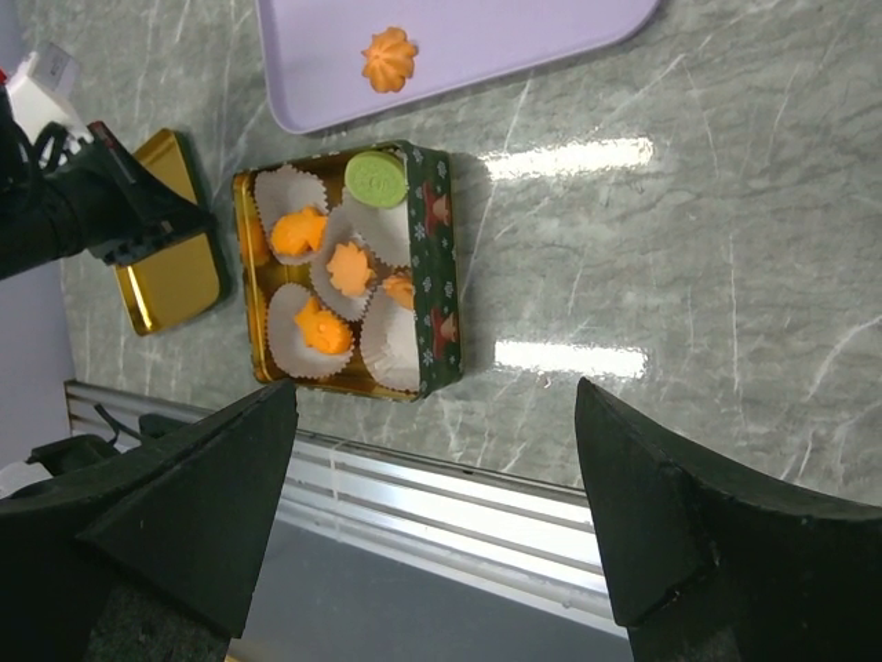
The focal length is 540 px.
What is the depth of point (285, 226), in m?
0.437
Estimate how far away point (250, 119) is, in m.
0.472
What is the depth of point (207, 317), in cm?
55.1
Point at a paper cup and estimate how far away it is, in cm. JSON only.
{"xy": [298, 359], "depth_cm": 45.1}
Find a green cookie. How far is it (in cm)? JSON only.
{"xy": [375, 179], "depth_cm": 37.8}
